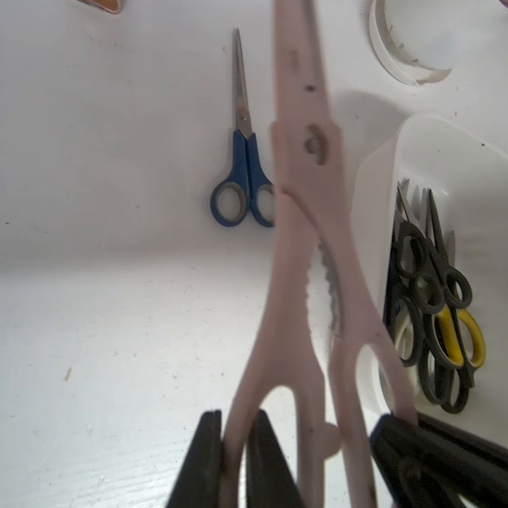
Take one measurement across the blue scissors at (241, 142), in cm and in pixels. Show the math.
Physical size ≈ 15.1 cm
Edges: (241, 49), (241, 221)
Size in the image = 221 − 49 = 172 px
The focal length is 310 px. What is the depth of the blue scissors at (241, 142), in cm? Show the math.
Depth = focal length × physical size / size in the image = 310 × 15.1 / 172 = 27.2 cm
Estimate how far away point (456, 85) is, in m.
0.379
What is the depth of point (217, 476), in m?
0.069
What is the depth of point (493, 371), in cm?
26.5
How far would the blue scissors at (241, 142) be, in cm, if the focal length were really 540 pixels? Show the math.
Depth = focal length × physical size / size in the image = 540 × 15.1 / 172 = 47.4 cm
